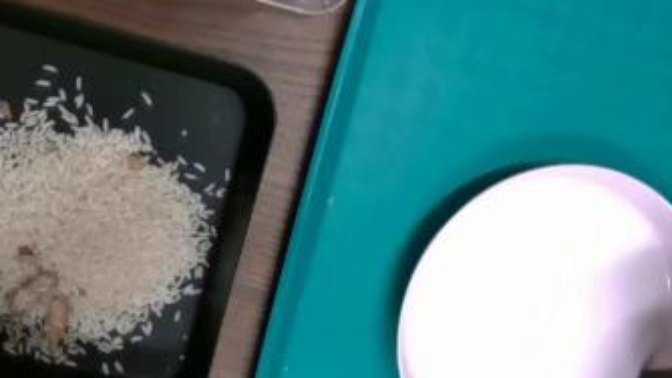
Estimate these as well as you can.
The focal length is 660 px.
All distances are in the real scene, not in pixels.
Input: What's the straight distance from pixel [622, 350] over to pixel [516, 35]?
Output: 200 millimeters
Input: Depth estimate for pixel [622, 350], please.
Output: 408 millimeters
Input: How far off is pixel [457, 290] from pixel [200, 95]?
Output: 179 millimeters
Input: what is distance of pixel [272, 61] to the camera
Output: 345 millimeters
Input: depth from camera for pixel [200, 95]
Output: 335 millimeters
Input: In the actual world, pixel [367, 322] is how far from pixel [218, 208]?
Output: 107 millimeters
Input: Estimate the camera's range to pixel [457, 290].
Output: 375 millimeters
